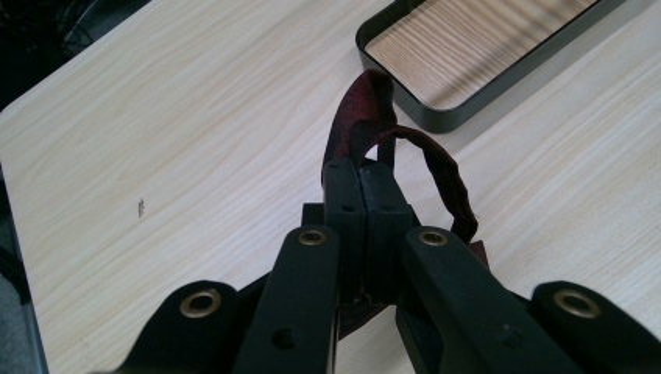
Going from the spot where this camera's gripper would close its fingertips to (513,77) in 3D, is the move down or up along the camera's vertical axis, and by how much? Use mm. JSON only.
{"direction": "up", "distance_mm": 75}

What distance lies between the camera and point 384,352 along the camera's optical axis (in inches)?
7.74

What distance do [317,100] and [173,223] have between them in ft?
0.483

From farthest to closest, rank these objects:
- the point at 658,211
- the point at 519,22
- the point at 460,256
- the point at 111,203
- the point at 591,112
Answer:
the point at 111,203, the point at 519,22, the point at 591,112, the point at 658,211, the point at 460,256

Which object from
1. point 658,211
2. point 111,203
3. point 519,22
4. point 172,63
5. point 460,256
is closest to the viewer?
point 460,256

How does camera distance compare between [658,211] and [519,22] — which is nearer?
[658,211]

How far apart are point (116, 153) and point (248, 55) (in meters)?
0.147

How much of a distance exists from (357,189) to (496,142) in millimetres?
166

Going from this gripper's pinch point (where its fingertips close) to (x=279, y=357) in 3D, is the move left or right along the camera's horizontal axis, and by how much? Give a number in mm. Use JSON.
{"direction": "left", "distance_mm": 17}

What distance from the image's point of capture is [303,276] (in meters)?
0.064

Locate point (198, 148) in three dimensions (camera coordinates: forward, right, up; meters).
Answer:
(0.280, -0.109, 0.032)

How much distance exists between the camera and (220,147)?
27.5cm

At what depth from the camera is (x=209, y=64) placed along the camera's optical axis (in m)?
0.311

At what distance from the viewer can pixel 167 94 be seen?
1.018 ft

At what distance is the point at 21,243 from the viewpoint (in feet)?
0.950

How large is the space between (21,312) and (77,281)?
105.6 cm

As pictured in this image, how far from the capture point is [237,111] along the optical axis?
11.19 inches

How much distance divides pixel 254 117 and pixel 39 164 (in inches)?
8.68

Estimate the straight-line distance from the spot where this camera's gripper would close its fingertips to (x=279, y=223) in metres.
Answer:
0.138

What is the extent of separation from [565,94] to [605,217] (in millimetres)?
86

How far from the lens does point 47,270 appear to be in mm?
273

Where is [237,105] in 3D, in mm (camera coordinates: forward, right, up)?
(286, -79, 70)

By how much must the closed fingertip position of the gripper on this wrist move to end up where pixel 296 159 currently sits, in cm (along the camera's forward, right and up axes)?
(14.3, -3.5, 2.3)

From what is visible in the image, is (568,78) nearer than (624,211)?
No

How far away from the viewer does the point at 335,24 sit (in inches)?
11.54

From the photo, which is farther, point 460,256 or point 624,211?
point 624,211

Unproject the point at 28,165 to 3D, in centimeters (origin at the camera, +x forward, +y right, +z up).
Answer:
(32.1, -28.9, 2.0)
